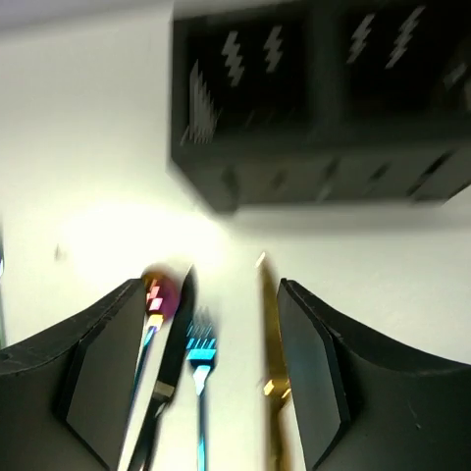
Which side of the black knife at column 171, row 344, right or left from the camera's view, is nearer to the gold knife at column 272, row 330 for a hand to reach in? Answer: right
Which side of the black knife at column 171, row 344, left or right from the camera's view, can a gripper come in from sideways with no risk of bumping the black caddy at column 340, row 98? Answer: left
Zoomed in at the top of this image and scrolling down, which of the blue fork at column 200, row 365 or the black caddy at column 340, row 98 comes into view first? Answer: the black caddy
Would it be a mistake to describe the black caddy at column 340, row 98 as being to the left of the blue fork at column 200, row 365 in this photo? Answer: yes
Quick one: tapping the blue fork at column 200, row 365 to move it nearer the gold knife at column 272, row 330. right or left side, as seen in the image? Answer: left
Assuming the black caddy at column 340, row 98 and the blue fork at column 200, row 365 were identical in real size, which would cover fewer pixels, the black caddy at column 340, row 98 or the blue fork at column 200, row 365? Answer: the blue fork
